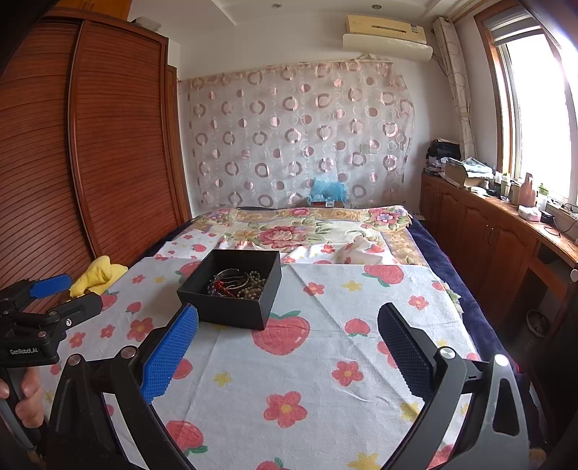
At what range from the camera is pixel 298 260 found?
94.7cm

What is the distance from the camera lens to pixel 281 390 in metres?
0.204

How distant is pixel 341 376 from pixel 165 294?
1.089 feet

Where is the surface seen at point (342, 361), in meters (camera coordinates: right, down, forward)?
(0.064, 0.139, 0.233)

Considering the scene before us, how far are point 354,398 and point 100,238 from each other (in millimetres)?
1081

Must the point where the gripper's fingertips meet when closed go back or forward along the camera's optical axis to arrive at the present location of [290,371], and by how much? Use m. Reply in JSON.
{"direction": "forward", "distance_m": 0.098}

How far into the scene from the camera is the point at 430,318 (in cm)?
26.6

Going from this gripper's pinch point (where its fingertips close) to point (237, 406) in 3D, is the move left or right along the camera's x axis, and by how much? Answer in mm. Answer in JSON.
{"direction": "left", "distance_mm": 55}

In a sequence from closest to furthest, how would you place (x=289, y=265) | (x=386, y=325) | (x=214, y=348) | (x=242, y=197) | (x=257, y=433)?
(x=386, y=325) → (x=257, y=433) → (x=214, y=348) → (x=289, y=265) → (x=242, y=197)

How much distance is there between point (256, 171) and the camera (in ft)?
6.957

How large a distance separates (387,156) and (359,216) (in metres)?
0.931

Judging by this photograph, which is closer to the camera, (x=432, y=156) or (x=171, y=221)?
(x=171, y=221)

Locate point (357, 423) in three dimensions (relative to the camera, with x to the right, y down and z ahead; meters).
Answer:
(0.068, 0.177, 0.158)

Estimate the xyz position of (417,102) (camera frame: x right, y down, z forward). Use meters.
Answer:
(1.257, -1.371, 1.559)

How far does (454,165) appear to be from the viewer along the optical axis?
1273 millimetres

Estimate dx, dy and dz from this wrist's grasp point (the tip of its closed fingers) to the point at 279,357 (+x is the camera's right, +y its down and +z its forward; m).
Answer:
(-0.011, 0.102, 0.117)

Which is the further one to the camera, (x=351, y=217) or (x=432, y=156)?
(x=432, y=156)

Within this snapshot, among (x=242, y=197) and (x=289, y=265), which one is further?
(x=242, y=197)

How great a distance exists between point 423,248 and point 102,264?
4.462 ft

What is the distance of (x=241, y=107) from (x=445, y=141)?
6.462 ft

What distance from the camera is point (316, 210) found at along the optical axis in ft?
4.897

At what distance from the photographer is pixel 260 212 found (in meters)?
1.532

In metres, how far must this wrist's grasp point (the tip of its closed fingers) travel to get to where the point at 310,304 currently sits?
0.211

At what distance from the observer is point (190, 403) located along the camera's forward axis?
0.183 meters

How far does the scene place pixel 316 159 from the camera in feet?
6.621

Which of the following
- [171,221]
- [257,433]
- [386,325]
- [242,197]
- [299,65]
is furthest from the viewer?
[242,197]

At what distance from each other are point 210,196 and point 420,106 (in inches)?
93.95
